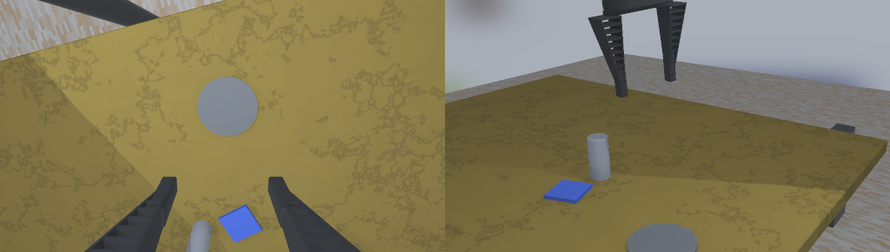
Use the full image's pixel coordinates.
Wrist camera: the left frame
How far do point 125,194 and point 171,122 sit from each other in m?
0.181

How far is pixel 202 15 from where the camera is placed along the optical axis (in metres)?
0.352

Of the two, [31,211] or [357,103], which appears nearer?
[357,103]

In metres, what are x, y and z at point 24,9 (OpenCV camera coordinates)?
(-1.107, -0.653, 1.272)

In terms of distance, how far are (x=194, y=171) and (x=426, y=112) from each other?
0.403 meters

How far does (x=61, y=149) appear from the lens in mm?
435

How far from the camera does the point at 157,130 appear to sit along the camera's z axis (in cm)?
41.0

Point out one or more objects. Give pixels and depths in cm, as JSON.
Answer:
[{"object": "cylinder", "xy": [200, 237], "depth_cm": 41.1}, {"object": "tile", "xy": [240, 224], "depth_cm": 44.3}, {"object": "coaster", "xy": [227, 106], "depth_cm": 38.4}]

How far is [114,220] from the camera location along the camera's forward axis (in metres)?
0.472

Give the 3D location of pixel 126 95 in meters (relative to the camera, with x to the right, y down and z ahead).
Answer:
(-0.168, -0.053, 0.396)

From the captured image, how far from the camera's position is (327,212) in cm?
43.1

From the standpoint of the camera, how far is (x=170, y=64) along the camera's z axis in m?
0.376

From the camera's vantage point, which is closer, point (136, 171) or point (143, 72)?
point (143, 72)

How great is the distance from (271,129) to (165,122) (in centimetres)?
18.5

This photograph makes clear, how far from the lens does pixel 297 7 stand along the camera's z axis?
339mm

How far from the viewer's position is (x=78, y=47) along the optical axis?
0.379 meters

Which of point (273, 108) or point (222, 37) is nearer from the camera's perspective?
point (222, 37)

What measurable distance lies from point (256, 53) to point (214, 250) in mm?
399
